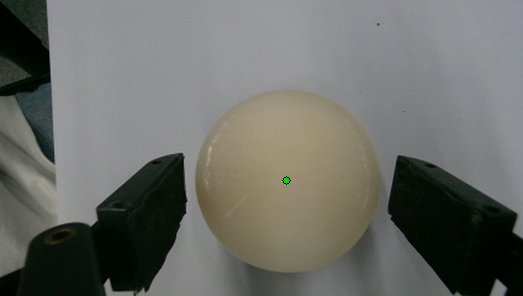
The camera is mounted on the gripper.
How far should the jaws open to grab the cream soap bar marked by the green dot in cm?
6.1

